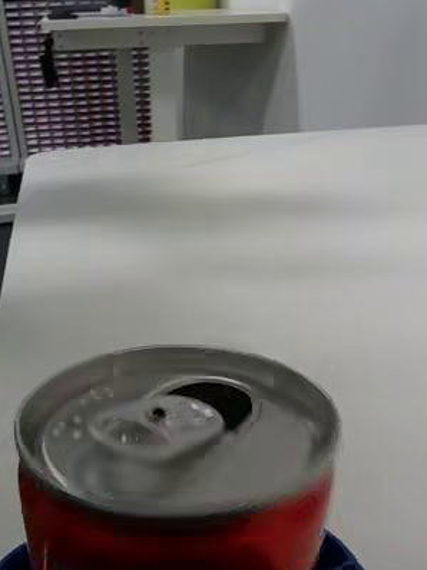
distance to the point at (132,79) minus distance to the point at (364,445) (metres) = 2.657
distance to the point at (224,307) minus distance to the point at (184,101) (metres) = -2.512
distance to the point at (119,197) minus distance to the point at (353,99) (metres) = -0.645
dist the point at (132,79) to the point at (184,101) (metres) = 0.285
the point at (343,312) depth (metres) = 0.340
